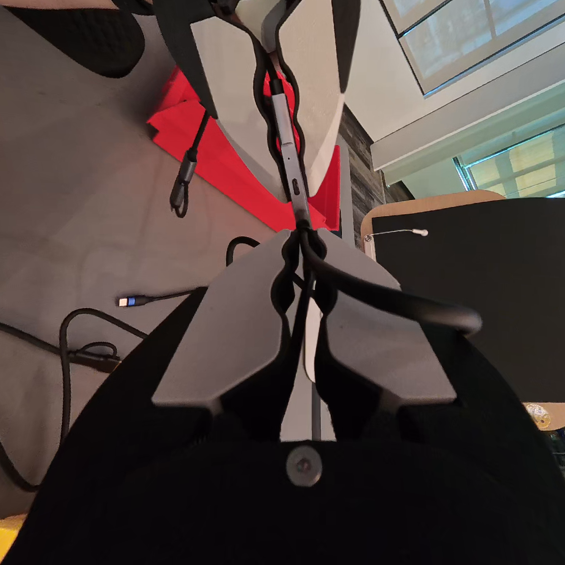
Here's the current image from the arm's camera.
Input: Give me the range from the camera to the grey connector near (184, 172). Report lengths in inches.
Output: 10.0 in.
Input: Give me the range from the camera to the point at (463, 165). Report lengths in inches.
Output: 151.3 in.
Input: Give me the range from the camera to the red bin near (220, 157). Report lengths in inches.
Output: 15.2 in.
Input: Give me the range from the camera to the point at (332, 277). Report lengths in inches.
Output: 3.7 in.
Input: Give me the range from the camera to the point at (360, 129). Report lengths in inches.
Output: 133.6 in.
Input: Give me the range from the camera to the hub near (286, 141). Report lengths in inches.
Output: 5.8 in.
